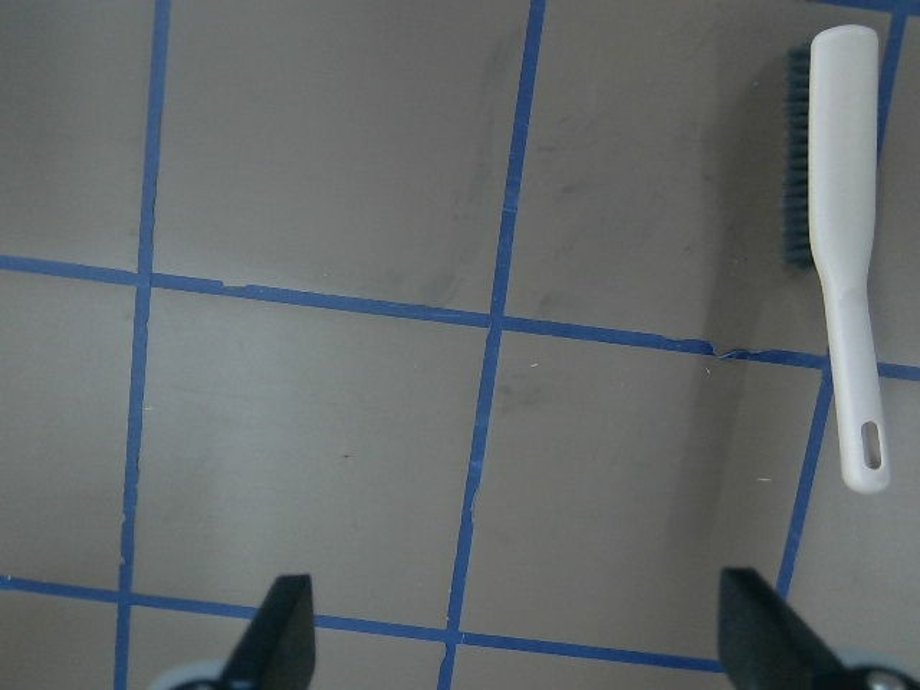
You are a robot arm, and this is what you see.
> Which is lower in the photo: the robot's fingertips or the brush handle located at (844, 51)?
the robot's fingertips
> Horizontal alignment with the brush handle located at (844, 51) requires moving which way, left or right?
right
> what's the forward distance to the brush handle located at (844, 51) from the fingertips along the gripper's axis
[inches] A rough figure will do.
10
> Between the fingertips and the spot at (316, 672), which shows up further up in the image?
the fingertips
